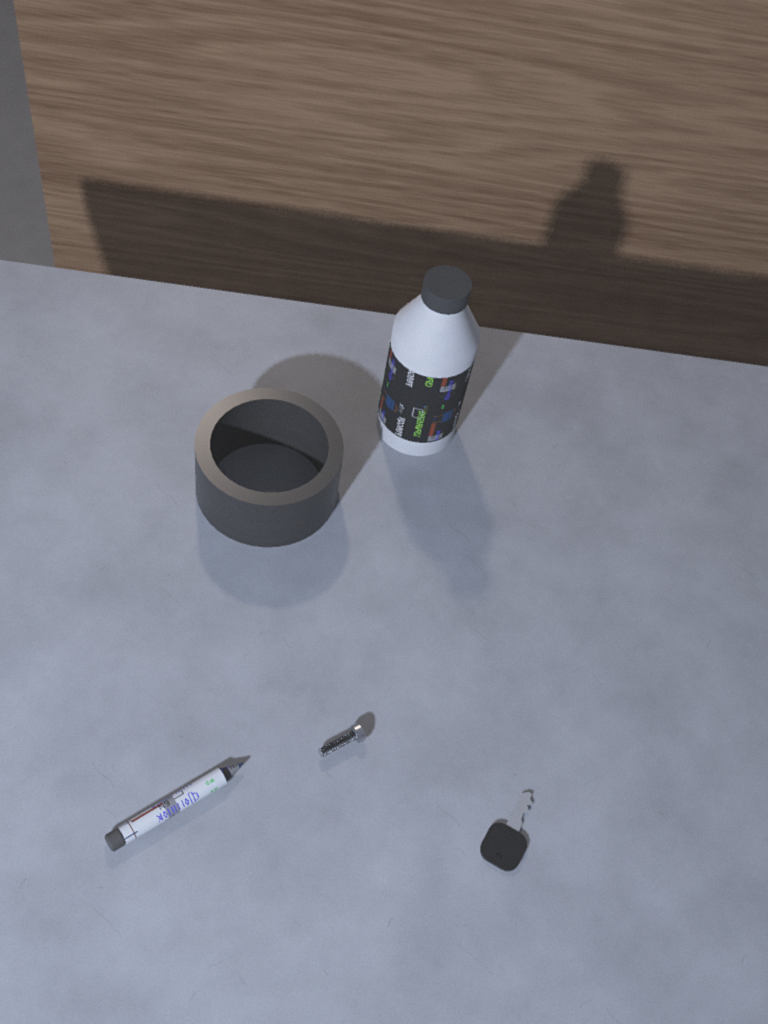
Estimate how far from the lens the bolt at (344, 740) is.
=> 653 millimetres
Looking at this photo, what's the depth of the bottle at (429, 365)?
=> 712 millimetres
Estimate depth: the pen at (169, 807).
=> 616 millimetres
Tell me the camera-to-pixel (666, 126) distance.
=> 1079 millimetres
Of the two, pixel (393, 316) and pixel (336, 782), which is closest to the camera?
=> pixel (336, 782)
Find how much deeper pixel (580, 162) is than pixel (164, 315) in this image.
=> 284 millimetres
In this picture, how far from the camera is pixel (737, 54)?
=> 1013 millimetres
